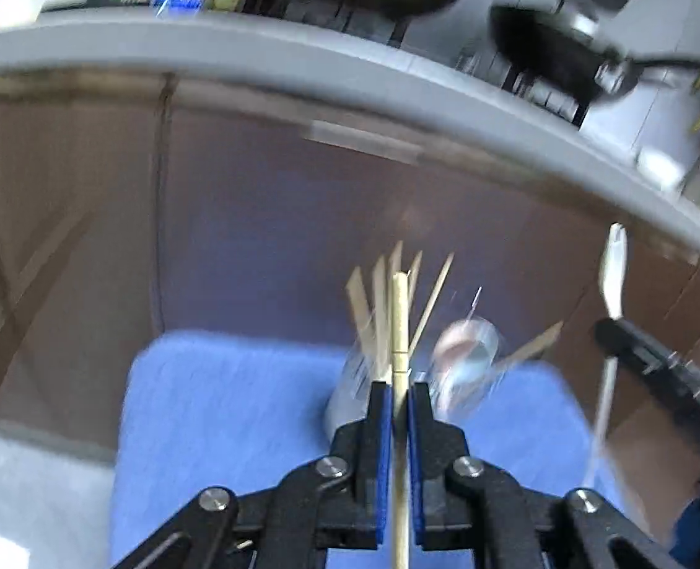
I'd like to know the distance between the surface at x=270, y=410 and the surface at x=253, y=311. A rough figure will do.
11 cm

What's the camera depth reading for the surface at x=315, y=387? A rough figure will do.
42 cm

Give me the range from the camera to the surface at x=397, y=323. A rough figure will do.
13 cm

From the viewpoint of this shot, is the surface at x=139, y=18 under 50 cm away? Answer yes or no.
yes

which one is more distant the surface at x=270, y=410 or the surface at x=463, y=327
the surface at x=270, y=410

